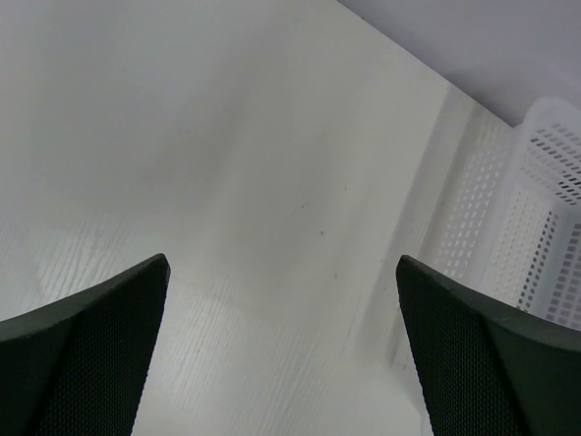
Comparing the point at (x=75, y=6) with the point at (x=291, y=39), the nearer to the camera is the point at (x=75, y=6).
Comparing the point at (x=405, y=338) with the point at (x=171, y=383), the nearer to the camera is the point at (x=171, y=383).
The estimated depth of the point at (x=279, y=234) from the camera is 14.9 inches.
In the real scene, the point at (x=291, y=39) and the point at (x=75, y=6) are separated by 7.6 inches, point to point.
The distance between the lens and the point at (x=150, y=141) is 13.2 inches.
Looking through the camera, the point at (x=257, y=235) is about 14.6 inches away.
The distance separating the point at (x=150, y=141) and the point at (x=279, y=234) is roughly 5.8 inches.
